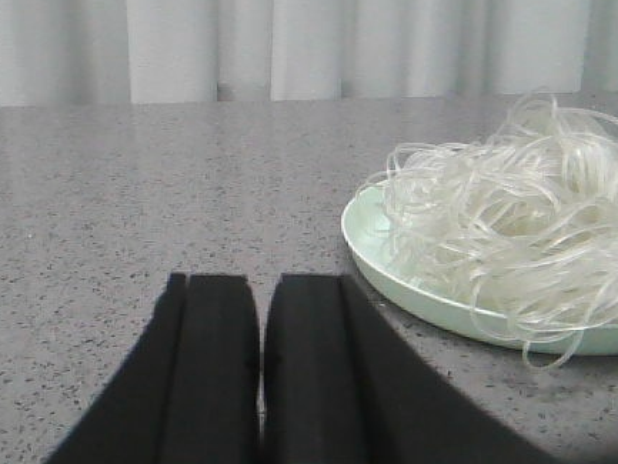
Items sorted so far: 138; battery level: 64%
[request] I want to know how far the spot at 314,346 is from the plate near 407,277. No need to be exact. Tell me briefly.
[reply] Looks like 9 inches.
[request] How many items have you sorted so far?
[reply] I have sorted 138 items so far.
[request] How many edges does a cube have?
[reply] A cube has 12 edges.
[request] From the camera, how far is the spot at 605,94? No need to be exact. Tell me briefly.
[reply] The camera is 28 inches from the spot at 605,94.
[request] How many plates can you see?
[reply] There is one plate.
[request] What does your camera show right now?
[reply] My dark gripper fingers are over a speckled grey surface, with a pale green plate of thin, whitish, noodle-like strands on the right and a white, panelled backdrop behind.
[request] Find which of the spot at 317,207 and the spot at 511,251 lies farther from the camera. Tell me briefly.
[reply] My answer is the spot at 317,207.
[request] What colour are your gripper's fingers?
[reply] Black
